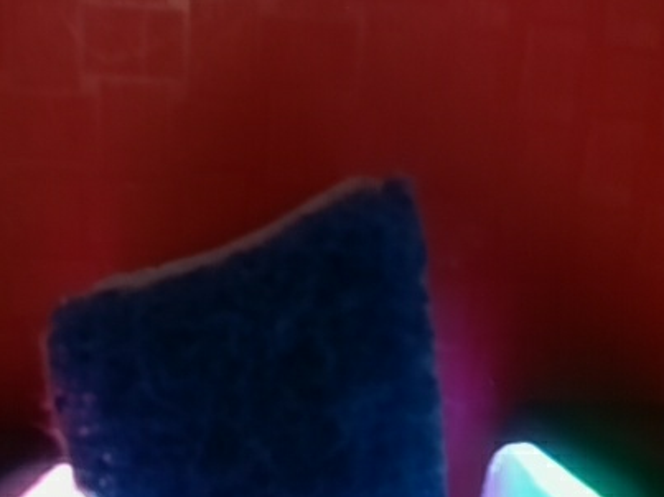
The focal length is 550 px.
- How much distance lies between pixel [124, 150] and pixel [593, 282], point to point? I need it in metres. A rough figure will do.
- 0.06 m
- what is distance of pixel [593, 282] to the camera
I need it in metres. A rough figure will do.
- 0.07 m
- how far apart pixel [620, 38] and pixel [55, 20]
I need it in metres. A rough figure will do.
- 0.07 m
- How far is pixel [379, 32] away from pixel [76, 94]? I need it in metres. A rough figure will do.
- 0.04 m
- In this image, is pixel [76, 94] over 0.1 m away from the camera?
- No
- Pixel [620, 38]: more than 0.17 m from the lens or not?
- No
